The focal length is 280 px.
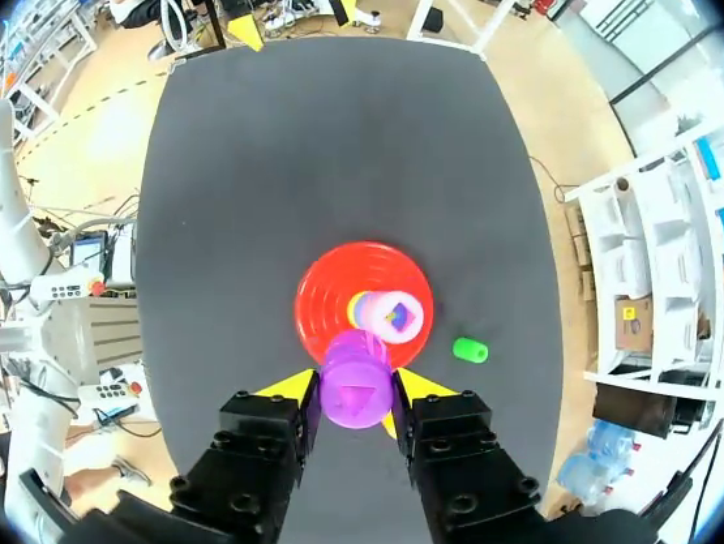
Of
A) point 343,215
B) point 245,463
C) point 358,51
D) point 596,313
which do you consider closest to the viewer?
point 245,463

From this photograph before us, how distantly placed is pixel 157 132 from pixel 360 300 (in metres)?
0.45

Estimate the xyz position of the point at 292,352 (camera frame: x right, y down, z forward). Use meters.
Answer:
(-0.086, 0.101, 0.328)

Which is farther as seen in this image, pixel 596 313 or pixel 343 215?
pixel 596 313

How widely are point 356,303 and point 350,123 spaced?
0.27 meters

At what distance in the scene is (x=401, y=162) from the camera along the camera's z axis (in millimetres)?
372

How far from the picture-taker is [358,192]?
0.36 metres

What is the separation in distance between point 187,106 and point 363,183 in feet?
1.15

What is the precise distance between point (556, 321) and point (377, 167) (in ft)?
1.25

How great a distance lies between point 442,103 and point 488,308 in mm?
345

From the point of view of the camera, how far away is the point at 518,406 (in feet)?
1.16

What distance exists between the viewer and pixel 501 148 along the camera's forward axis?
1.308 ft

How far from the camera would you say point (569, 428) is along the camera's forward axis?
3.668 ft

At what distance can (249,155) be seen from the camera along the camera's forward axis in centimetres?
34.8

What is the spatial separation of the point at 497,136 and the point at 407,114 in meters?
0.17

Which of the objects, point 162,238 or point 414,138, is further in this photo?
point 414,138

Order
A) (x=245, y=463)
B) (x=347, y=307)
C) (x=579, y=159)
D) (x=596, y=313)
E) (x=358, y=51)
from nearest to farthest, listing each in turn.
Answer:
(x=245, y=463) → (x=347, y=307) → (x=358, y=51) → (x=596, y=313) → (x=579, y=159)

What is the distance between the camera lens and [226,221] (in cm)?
33.5

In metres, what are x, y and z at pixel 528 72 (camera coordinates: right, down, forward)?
(1.228, -1.486, 1.354)

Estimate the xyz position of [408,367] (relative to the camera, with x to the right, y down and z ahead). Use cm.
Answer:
(6.1, 12.5, 34.4)

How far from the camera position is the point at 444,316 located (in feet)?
1.17

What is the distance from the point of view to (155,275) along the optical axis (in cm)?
31.4
